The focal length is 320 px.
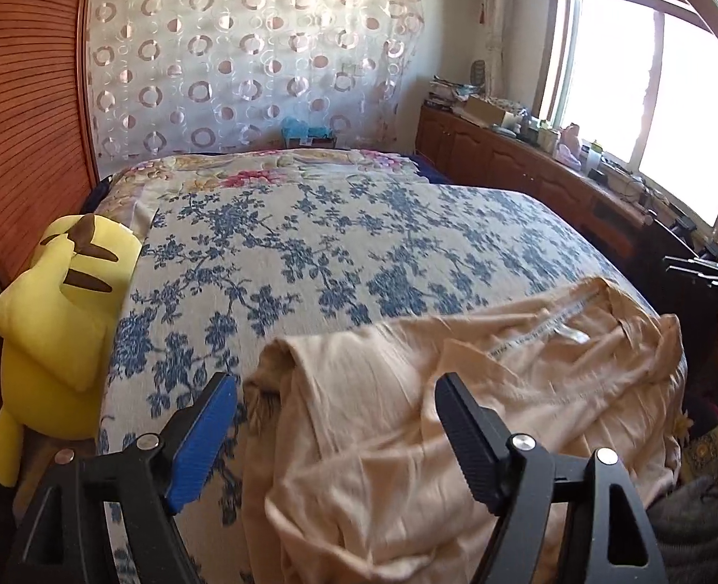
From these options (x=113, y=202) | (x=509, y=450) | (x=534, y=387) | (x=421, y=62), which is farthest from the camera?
(x=421, y=62)

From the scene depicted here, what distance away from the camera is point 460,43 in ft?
5.835

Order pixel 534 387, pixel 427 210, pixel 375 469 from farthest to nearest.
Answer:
pixel 427 210
pixel 534 387
pixel 375 469

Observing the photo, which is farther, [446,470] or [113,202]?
[113,202]

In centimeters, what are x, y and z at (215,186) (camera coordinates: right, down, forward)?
(-50.0, -37.6, 100.9)

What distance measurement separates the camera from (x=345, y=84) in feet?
5.826

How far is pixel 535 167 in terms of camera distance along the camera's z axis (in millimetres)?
1385

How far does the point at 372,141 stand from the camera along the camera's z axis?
2.085 m

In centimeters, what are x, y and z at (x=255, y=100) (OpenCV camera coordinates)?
(-61.8, -118.7, 164.7)

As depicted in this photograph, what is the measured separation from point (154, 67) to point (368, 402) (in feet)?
6.861

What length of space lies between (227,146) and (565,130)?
6.643 feet

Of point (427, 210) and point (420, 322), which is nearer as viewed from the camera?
point (420, 322)

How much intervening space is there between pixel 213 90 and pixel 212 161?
78.1 cm

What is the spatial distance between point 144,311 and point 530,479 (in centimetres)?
26.2

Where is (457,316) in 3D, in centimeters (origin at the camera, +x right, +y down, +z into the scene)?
(7.5, 1.8, 23.6)

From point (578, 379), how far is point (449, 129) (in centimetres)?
207.8

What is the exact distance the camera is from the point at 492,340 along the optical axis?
233 mm

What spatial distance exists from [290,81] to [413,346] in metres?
2.025

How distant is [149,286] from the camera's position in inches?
9.18

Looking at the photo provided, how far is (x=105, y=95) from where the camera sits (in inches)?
45.88

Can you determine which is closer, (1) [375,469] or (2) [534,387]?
(1) [375,469]

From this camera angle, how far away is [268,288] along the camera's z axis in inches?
9.90

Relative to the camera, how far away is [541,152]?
1.409 meters
